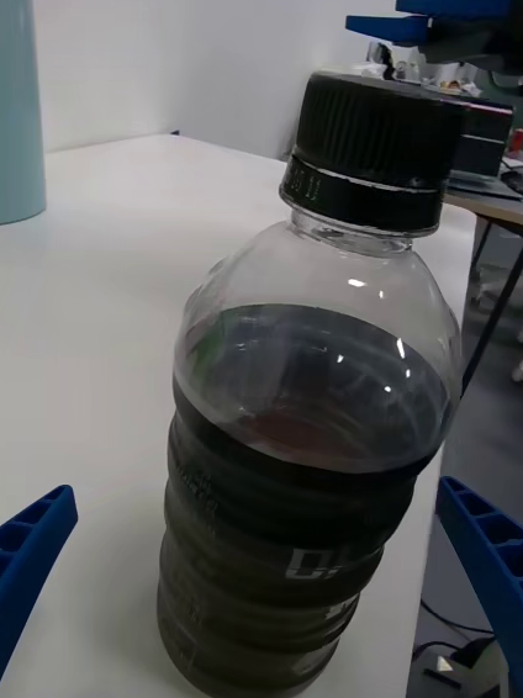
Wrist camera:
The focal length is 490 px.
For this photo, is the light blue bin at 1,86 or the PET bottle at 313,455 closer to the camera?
The PET bottle.
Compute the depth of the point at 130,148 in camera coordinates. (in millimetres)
About 803 mm.
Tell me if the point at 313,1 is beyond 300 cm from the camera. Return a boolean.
False
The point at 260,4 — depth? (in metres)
Its depth is about 1.077 m.
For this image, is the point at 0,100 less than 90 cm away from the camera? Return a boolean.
True
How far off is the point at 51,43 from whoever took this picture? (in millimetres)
Close to 646 mm.
